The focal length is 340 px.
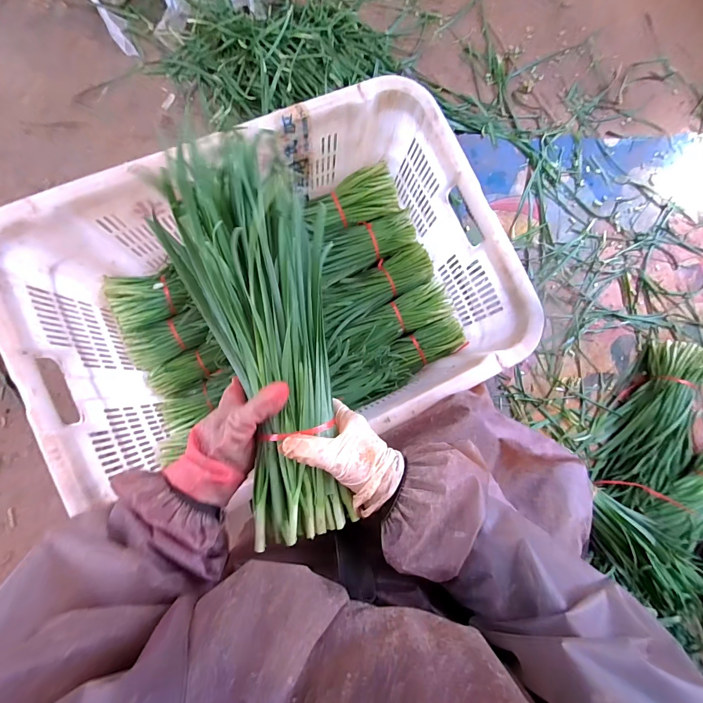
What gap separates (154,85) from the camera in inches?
35.15

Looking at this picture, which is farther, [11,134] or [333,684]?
[11,134]

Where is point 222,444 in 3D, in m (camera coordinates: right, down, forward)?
(-0.114, 0.082, 0.306)

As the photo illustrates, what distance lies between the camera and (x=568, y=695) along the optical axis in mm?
189

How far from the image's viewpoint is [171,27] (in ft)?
2.963

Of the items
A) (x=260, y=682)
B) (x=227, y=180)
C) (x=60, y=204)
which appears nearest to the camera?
(x=260, y=682)

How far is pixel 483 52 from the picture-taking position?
1.046m

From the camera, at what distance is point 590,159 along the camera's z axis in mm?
1046

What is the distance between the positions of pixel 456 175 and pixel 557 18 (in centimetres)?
113.9

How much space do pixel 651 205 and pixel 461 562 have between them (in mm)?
1330

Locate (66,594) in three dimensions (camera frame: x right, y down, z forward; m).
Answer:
(-0.203, 0.173, 0.246)

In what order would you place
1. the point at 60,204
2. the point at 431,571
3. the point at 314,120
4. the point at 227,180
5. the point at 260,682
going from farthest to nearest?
the point at 314,120 > the point at 60,204 > the point at 227,180 > the point at 431,571 > the point at 260,682

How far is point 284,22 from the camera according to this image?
90.3cm

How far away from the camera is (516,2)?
1117 millimetres

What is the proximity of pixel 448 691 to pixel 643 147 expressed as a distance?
5.010ft

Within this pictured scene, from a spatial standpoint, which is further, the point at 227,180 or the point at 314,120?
the point at 314,120

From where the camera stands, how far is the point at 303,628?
0.206 meters

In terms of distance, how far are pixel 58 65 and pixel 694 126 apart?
1.935m

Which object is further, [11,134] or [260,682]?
[11,134]

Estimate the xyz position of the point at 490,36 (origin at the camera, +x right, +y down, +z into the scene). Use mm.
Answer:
(430, -972, 1062)

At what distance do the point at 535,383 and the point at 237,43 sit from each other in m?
1.179

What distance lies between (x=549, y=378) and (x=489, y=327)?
1.385 ft

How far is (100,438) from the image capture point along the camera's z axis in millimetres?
504
